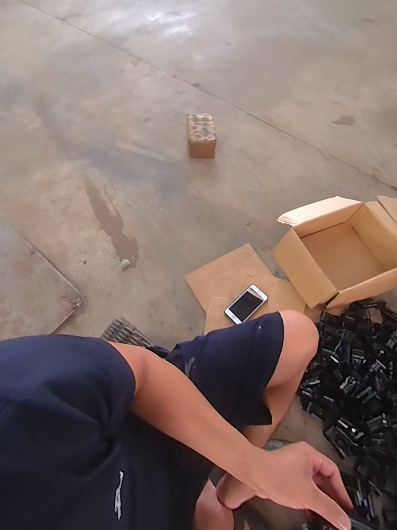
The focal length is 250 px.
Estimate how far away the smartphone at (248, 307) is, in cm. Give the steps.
Opposite edges: (230, 320), (260, 290)
Physical size across the line of sight ≈ 14.9 cm
Apparent size = √((260 - 230)² + (320 - 290)²) = 42 px
Distance from the camera = focal length × physical size / apparent size = 250 × 14.9 / 42 = 88.7 cm
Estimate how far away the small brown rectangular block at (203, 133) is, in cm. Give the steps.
Opposite edges: (201, 114), (203, 158)
Physical size across the line of sight ≈ 21.4 cm
Apparent size = √((203 - 201)² + (158 - 114)²) = 44 px
Distance from the camera = focal length × physical size / apparent size = 250 × 21.4 / 44 = 121.6 cm
